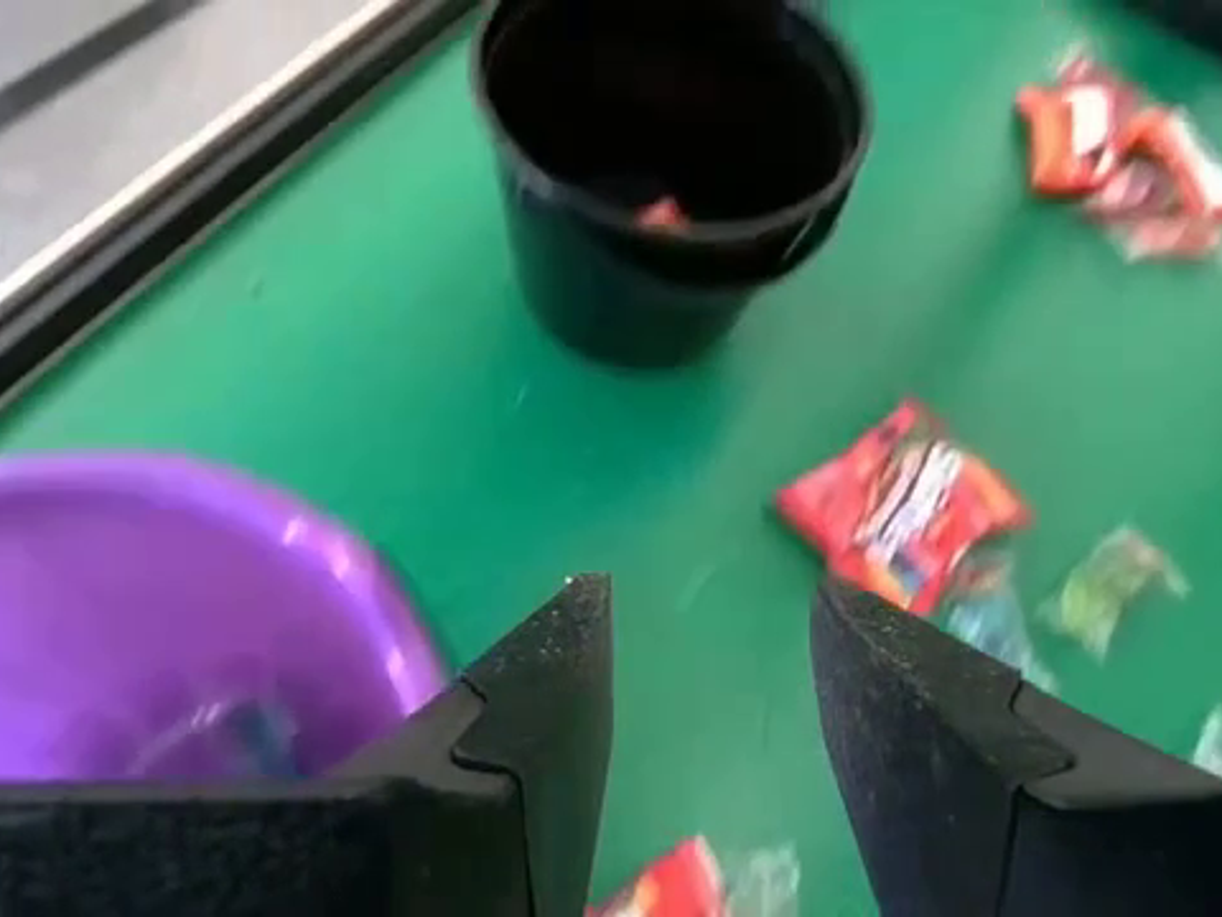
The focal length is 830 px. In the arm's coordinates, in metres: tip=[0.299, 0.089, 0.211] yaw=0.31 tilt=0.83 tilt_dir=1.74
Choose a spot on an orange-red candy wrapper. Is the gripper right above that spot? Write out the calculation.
Orange-red candy wrapper: pixel (907, 497)
Going straight down, the gripper lands at: (580, 788)
Offset right in the image ≈ 0.134 m
Offset up in the image ≈ 0.116 m
Image right, in the arm's axes = (cos(yaw), sin(yaw)) = (cos(0.31), sin(0.31)) = (0.952, 0.305)
Image up, in the arm's axes = (-sin(yaw), cos(yaw)) = (-0.305, 0.952)
Move = offset right × image right + offset up × image up = 0.134 × (0.952, 0.305) + 0.116 × (-0.305, 0.952) = (0.092, 0.151) m
Target = tip + move = (0.299, 0.089) + (0.092, 0.151) = (0.391, 0.240) m
Length of the move = √(0.092² + 0.151²) = 0.177 m
Lined up (within 0.02 m)? 0.177 ≥ 0.02, so no
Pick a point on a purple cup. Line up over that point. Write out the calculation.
Purple cup: pixel (87, 607)
Going straight down, the gripper lands at: (580, 788)
Offset right in the image ≈ -0.143 m
Offset up in the image ≈ 0.035 m
Image right, in the arm's axes = (cos(yaw), sin(yaw)) = (cos(0.31), sin(0.31)) = (0.952, 0.305)
Image up, in the arm's axes = (-sin(yaw), cos(yaw)) = (-0.305, 0.952)
Move = offset right × image right + offset up × image up = -0.143 × (0.952, 0.305) + 0.035 × (-0.305, 0.952) = (-0.147, -0.010) m
Target = tip + move = (0.299, 0.089) + (-0.147, -0.010) = (0.152, 0.079) m
Length of the move = √((-0.147)² + (-0.010)²) = 0.147 m
Lined up before moving (within 0.02 m)? 0.147 ≥ 0.02, so no
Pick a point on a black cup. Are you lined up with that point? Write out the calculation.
Black cup: pixel (681, 100)
Going straight down, the gripper lands at: (580, 788)
Offset right in the image ≈ 0.031 m
Offset up in the image ≈ 0.286 m
Image right, in the arm's axes = (cos(yaw), sin(yaw)) = (cos(0.31), sin(0.31)) = (0.952, 0.305)
Image up, in the arm's axes = (-sin(yaw), cos(yaw)) = (-0.305, 0.952)
Move = offset right × image right + offset up × image up = 0.031 × (0.952, 0.305) + 0.286 × (-0.305, 0.952) = (-0.058, 0.282) m
Target = tip + move = (0.299, 0.089) + (-0.058, 0.282) = (0.241, 0.371) m
Length of the move = √((-0.058)² + 0.282²) = 0.288 m
Lined up (within 0.02 m)? 0.288 ≥ 0.02, so no
